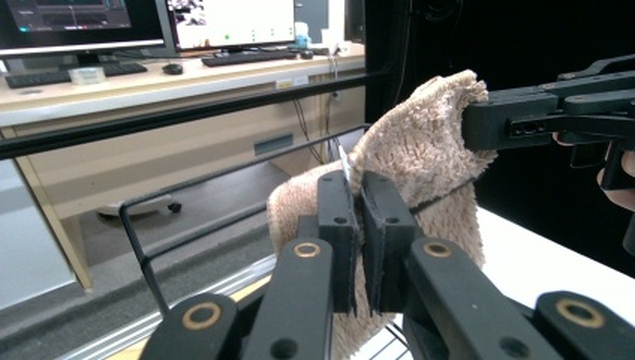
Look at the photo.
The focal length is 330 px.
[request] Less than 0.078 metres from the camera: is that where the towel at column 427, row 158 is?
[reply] No
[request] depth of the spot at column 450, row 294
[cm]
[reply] 6 centimetres.
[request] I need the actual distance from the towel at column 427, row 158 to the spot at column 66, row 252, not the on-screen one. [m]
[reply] About 1.45 metres.
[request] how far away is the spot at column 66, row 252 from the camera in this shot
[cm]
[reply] The camera is 118 centimetres from the spot at column 66, row 252.
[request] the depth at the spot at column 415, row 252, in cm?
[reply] Its depth is about 7 centimetres.
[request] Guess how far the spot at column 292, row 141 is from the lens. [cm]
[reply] I'd say 164 centimetres.
